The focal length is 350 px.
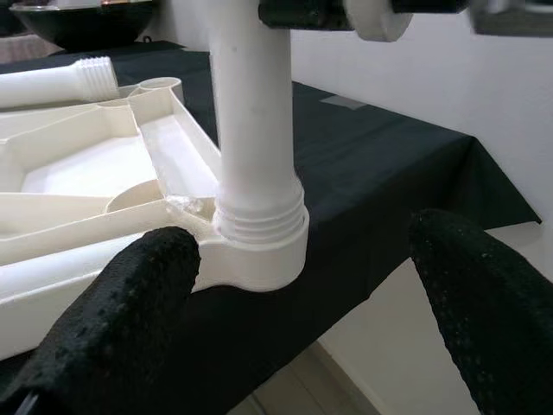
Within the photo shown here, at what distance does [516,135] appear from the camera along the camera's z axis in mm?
321

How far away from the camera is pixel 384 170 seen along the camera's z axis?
318mm

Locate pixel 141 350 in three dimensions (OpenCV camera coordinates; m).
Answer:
(-0.027, 0.028, 0.068)

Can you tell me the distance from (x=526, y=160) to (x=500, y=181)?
32mm

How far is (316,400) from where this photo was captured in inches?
32.30

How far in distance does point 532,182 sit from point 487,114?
7.6 centimetres

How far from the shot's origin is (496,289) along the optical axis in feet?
0.22

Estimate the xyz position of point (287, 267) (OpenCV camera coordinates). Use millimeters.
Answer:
(3, 34, 194)

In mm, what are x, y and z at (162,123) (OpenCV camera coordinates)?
(-145, -100, 424)

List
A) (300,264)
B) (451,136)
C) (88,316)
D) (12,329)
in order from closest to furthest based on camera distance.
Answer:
(88,316), (12,329), (300,264), (451,136)

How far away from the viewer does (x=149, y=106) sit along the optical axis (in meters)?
0.43

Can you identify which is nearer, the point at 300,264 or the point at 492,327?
the point at 492,327

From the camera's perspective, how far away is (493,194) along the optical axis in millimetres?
355

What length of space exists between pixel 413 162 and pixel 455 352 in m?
0.28

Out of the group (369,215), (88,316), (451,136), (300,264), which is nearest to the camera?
(88,316)

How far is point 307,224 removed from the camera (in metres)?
0.20

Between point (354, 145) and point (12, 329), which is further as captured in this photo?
point (354, 145)

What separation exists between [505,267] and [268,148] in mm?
113

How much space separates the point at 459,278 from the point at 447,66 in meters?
0.34

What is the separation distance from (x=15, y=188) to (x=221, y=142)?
0.779 feet

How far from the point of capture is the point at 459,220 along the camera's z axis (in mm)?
86

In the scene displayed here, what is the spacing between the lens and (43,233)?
0.18 metres

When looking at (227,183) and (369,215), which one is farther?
(369,215)
